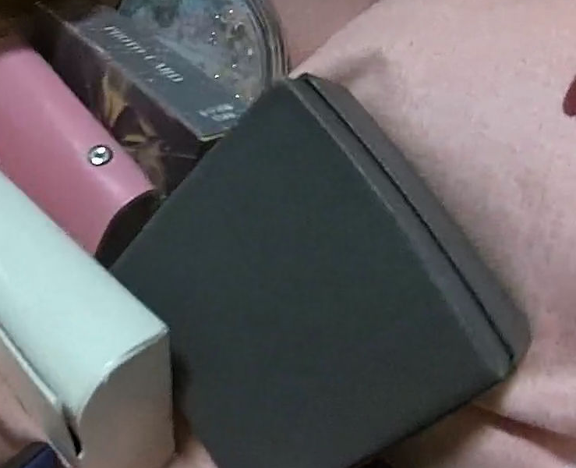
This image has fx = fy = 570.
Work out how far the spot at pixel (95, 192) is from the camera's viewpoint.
15cm
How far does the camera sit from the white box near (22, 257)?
12cm
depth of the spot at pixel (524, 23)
13cm
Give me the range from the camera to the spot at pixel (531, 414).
11cm
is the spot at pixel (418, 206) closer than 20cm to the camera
yes
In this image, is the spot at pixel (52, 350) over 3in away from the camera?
yes
